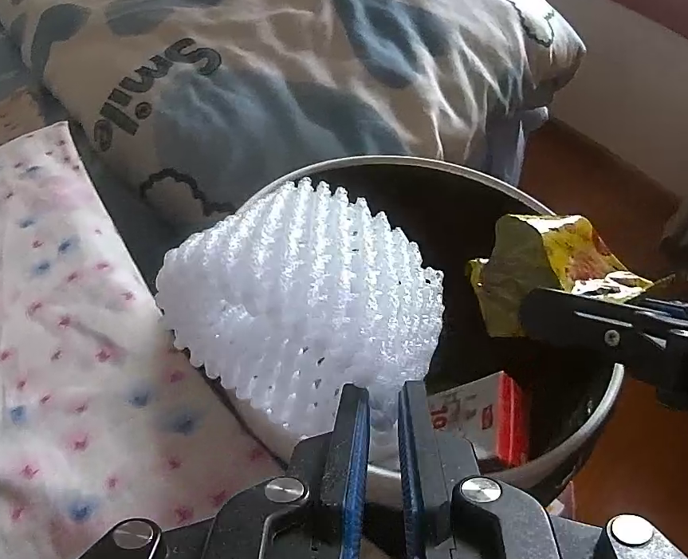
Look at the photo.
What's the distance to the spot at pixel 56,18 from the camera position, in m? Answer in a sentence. In camera coordinates, the spot at pixel 56,18 has a depth of 0.508 m.
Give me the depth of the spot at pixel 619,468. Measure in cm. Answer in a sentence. The depth of the spot at pixel 619,468 is 83.8 cm.
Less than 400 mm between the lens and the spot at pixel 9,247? yes
